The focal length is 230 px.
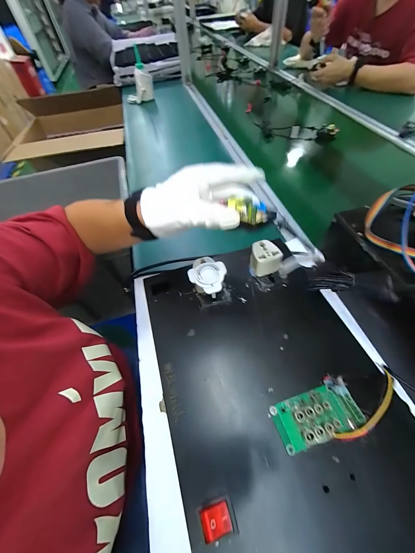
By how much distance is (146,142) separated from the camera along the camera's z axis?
1028 mm

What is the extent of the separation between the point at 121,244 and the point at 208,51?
202.0 cm

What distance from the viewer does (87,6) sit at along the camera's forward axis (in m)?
1.444

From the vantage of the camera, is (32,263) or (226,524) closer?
(226,524)

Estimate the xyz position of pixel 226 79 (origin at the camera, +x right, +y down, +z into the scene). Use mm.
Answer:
(103, -1059, 1218)

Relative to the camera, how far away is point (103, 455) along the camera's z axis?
240 mm

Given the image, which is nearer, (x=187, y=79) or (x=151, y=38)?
(x=187, y=79)

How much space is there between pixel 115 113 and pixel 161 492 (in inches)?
69.57

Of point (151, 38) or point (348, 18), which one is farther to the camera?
point (151, 38)

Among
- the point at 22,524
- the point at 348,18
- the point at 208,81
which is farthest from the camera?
the point at 208,81

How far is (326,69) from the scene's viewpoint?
2.933 ft

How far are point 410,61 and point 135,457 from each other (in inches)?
53.72

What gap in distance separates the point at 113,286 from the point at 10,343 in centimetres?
35.5

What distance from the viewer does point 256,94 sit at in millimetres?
1127

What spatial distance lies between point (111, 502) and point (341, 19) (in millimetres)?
1627

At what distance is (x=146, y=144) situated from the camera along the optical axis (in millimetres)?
1034

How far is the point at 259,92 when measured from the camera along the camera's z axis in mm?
1102

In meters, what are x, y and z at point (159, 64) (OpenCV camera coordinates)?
(-0.249, -1.094, 1.167)

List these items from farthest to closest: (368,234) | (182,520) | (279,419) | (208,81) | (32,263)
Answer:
1. (208,81)
2. (182,520)
3. (368,234)
4. (32,263)
5. (279,419)

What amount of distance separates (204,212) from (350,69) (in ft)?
3.741

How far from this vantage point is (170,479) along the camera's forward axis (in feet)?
1.291

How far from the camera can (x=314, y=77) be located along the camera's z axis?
3.066 feet

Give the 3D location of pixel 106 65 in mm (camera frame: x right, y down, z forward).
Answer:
(-723, -1505, 1618)
